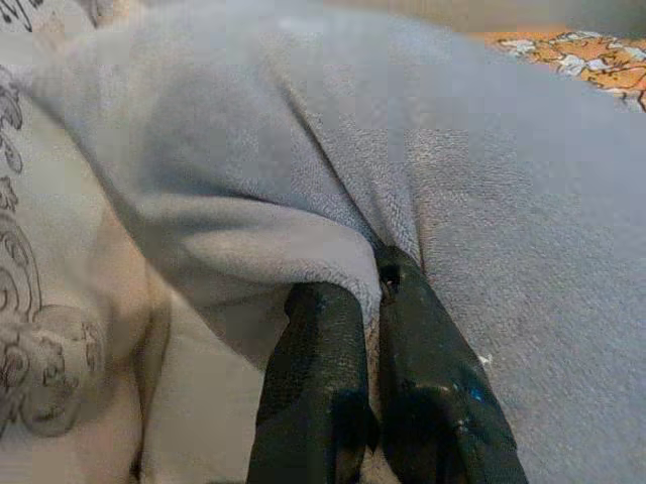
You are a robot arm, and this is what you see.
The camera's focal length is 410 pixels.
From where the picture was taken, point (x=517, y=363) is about 8 centimetres away.
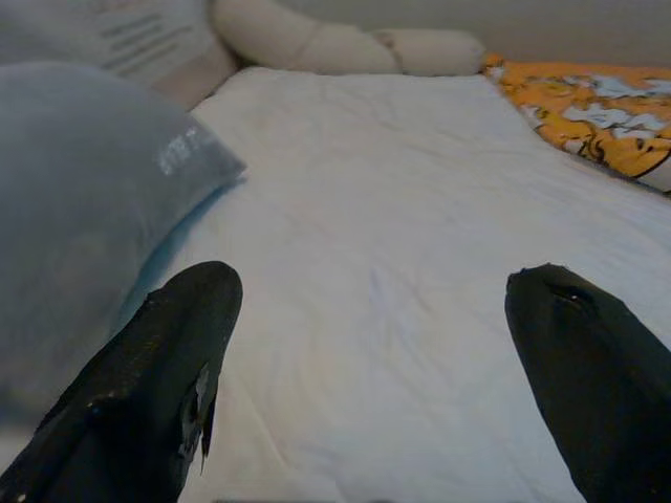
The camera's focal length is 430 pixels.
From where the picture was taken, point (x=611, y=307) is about 7 centimetres away.
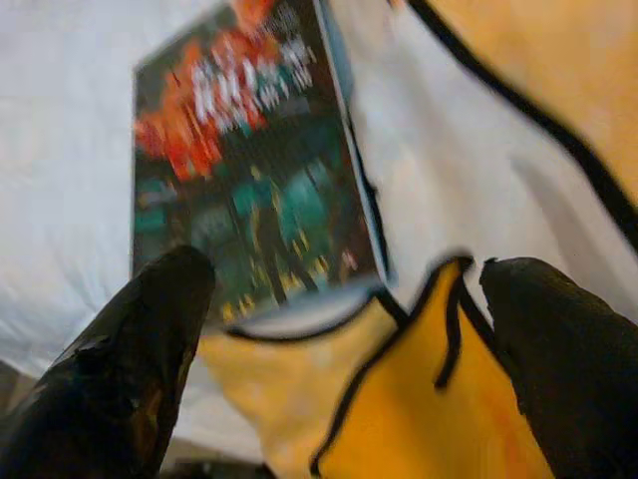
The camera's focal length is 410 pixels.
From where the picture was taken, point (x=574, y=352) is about 7 centimetres away.
